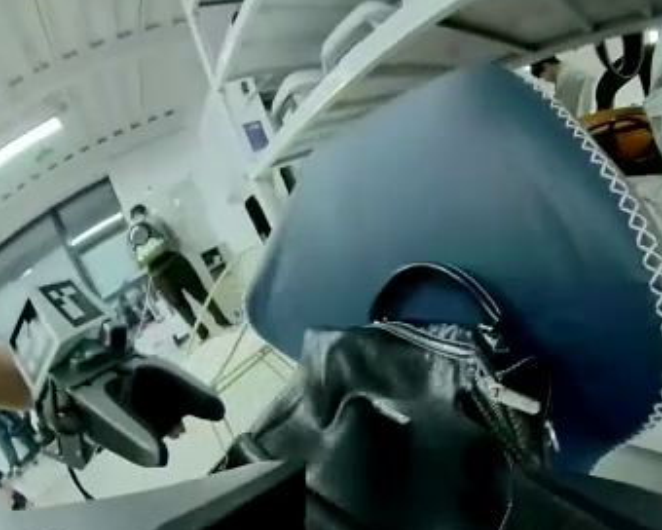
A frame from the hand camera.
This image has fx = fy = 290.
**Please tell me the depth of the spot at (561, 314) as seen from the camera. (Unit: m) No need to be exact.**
around 0.14 meters

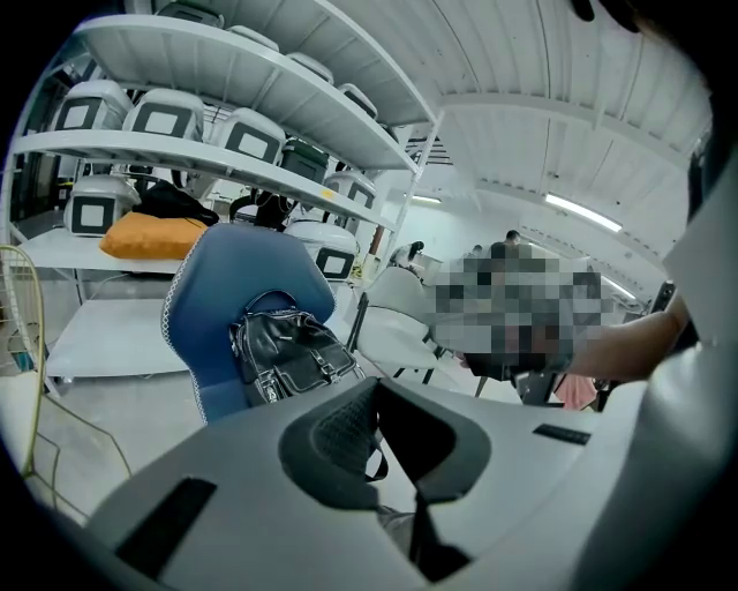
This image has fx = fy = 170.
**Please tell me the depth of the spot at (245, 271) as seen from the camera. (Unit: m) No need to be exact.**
around 0.37 meters

